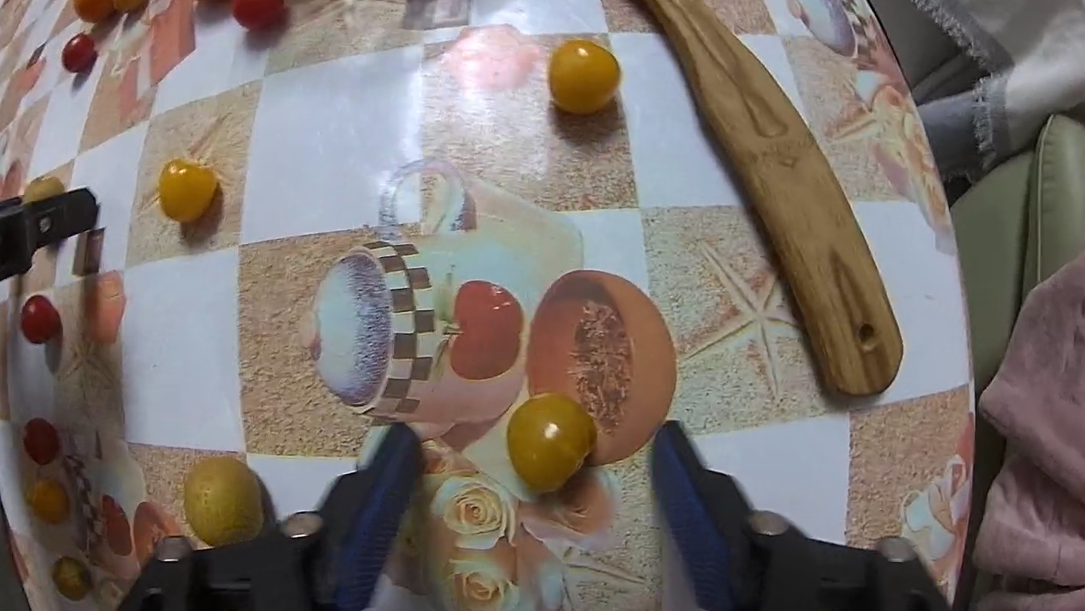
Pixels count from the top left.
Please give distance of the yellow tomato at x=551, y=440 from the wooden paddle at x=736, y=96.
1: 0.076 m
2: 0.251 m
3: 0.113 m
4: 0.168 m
3
